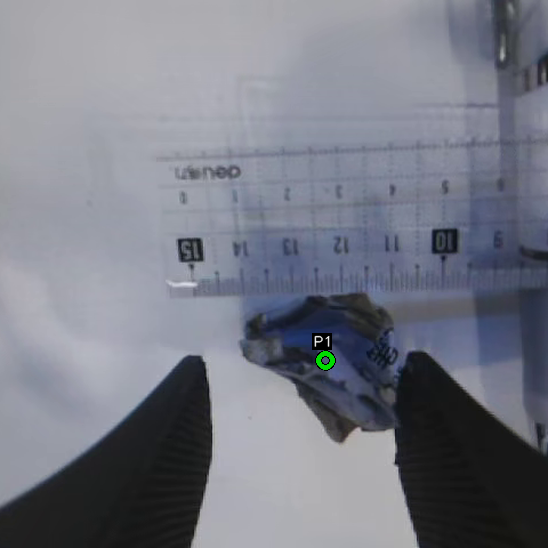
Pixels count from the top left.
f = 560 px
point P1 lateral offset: Right by 0.6 cm.
